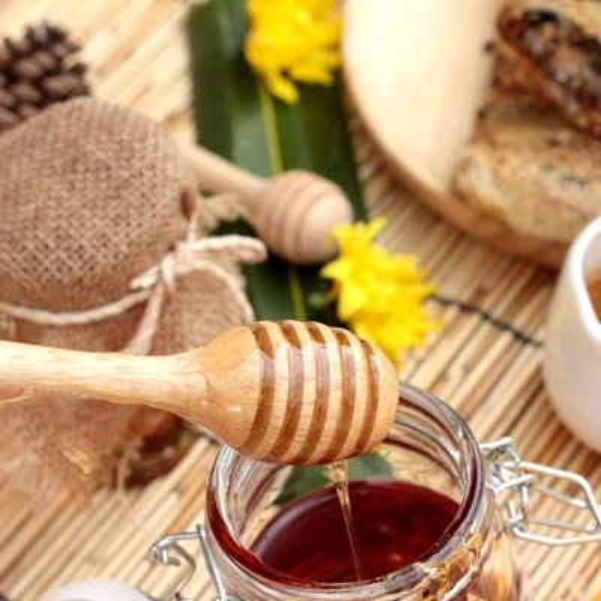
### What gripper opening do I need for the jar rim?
About 6.0 centimetres

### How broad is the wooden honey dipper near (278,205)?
About 2.3 centimetres

